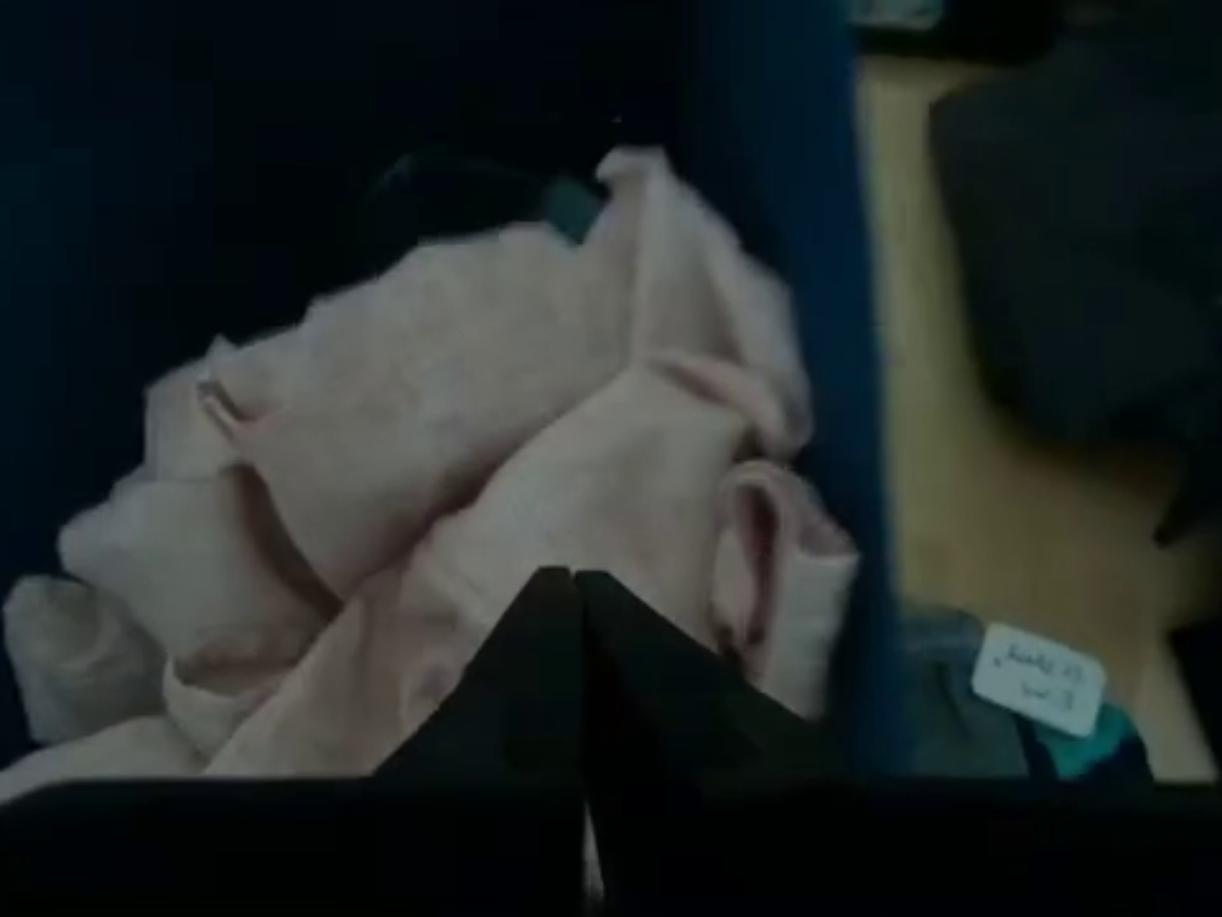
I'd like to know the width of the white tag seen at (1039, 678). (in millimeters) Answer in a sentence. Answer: The true width of the white tag seen at (1039, 678) is 34 millimeters.
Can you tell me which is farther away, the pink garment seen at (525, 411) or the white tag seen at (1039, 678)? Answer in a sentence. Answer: Of the pink garment seen at (525, 411) and the white tag seen at (1039, 678), the more remote from the camera is the white tag.
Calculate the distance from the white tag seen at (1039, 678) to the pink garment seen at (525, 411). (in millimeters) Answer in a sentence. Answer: The distance of the white tag seen at (1039, 678) from the pink garment seen at (525, 411) is about 291 millimeters.
